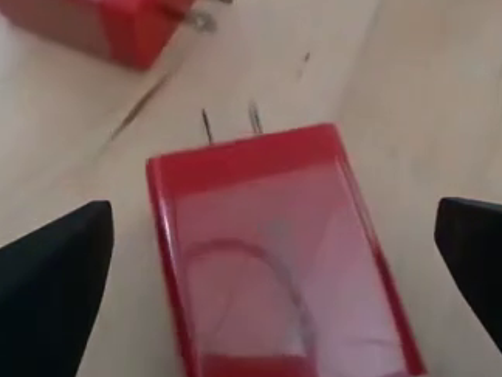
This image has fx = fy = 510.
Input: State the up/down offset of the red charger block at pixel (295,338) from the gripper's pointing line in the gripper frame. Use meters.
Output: Down 0.014 metres
